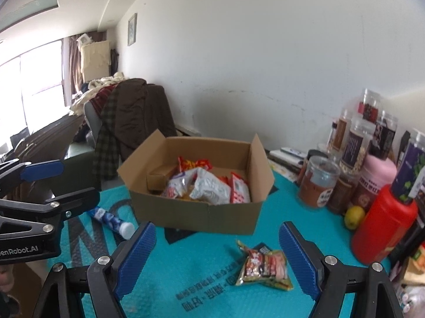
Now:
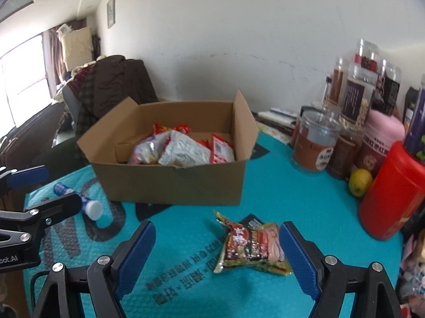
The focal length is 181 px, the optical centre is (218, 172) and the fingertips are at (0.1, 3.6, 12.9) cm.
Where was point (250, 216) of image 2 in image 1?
[261, 244]
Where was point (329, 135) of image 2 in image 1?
[330, 179]
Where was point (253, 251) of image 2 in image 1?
[265, 270]
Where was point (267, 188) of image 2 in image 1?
[275, 221]
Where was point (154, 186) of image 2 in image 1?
[186, 216]
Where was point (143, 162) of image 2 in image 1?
[178, 196]
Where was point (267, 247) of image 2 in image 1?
[275, 268]
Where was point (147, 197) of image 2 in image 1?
[175, 224]
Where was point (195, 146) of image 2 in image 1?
[219, 184]
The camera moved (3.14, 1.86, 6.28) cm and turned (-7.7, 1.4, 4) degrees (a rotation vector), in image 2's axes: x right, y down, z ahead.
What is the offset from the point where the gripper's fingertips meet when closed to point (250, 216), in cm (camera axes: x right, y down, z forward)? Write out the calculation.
Match in image 1: (261, 244)
Lens distortion: small
Corrected for the turn = (261, 244) rotated by (7.7, -1.4, -4) degrees = (259, 214)
Shift in x = 259 − 250 = 9 px, too small to triangulate
Depth by eye ≈ 26.5 cm
Right of the camera ≈ 4.9 cm
Down from the camera ≈ 6.6 cm
From the fingertips = (right, down, depth) − fingertips = (4.9, 6.6, 26.5) − (0.1, 3.6, 12.9) = (4.8, 3.0, 13.6) cm
Between the fingers? no
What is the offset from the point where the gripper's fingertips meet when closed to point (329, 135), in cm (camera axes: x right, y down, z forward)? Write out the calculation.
Match in image 1: (330, 179)
Lens distortion: too large to triangulate
Depth by eye ≈ 27.4 cm
Right of the camera ≈ 19.9 cm
Down from the camera ≈ -6.6 cm
From the fingertips = (right, down, depth) − fingertips = (19.9, -6.6, 27.4) − (0.1, 3.6, 12.9) = (19.8, -10.2, 14.5) cm
Between the fingers? no
